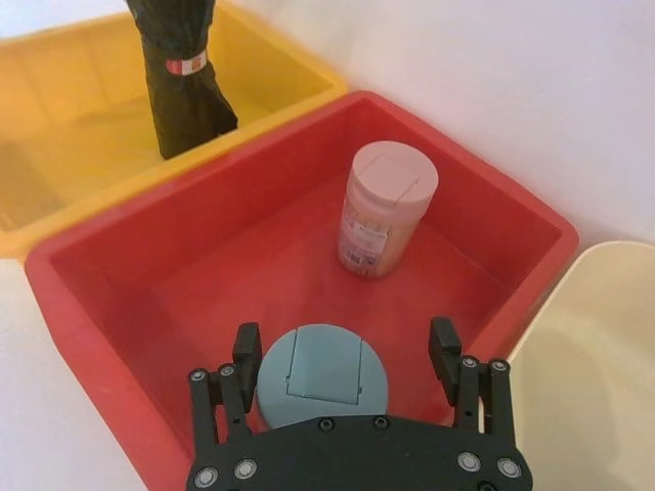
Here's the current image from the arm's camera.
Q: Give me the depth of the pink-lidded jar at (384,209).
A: approx. 21.8 centimetres
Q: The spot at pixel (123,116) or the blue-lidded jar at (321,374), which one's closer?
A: the blue-lidded jar at (321,374)
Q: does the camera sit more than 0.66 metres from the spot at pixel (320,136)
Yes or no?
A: no
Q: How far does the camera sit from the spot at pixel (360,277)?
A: approx. 27.4 centimetres
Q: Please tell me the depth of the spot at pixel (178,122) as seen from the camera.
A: approx. 27.9 centimetres
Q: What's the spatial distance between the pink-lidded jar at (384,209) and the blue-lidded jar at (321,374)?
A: approx. 10.2 centimetres
